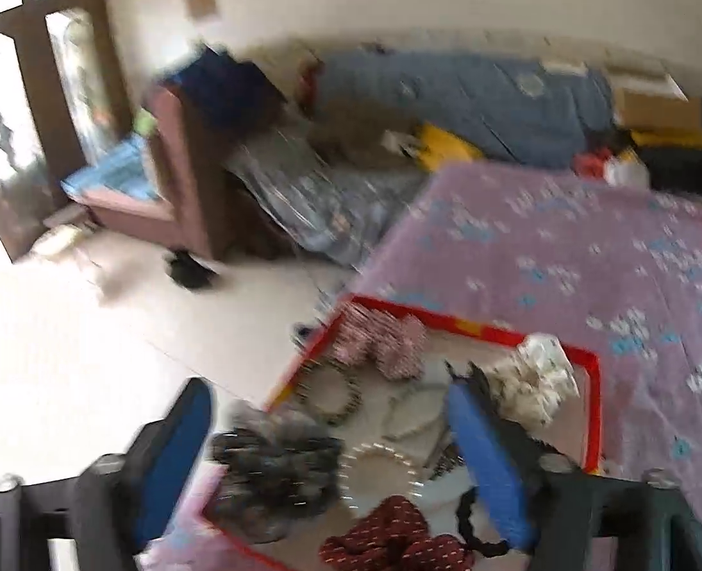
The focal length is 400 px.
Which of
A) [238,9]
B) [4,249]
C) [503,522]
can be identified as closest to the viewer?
[503,522]

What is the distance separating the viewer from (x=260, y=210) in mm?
1768

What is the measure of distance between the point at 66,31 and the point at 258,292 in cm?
299.2

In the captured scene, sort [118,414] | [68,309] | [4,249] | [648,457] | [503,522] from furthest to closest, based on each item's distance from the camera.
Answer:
[4,249] > [68,309] > [118,414] > [648,457] > [503,522]

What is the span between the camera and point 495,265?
1.600ft

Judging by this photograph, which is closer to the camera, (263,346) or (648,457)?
(648,457)

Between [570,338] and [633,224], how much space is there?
1.082 feet

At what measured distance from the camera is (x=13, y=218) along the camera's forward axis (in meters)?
2.28

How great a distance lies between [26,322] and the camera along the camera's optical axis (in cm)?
174.4

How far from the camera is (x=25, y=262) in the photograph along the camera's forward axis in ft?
7.64

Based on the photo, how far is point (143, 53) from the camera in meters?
2.64

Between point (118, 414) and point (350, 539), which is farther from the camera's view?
point (118, 414)

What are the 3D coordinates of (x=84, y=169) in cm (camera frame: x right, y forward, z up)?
(-230.8, 275.6, 101.1)

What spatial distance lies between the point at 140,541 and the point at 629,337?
470mm

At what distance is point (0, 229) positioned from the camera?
7.209 ft

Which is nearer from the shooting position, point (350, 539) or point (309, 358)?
point (350, 539)

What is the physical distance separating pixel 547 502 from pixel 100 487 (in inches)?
3.61

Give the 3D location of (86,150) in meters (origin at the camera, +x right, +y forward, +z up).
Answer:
(-2.348, 2.793, 1.203)

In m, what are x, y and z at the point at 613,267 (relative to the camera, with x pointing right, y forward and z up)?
(0.366, 0.460, 0.024)

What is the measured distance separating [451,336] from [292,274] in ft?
4.87

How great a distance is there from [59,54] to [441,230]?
3.58m

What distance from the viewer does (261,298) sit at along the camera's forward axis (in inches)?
67.34

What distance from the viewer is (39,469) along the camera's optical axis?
1034 mm
